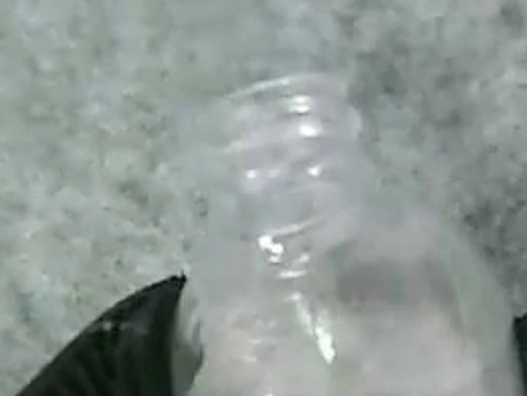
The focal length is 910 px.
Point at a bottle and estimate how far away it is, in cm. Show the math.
Location: (346, 370)
Endpoints: (174, 368), (515, 368)
Size in pixels = 515 - 174 = 341 px
Actual size ≈ 4.5 cm
Distance = focal length * actual size / size in pixels = 910 * 4.5 / 341 = 12.0 cm
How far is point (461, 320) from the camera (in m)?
0.122
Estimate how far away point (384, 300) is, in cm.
12.1
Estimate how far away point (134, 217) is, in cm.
13.3
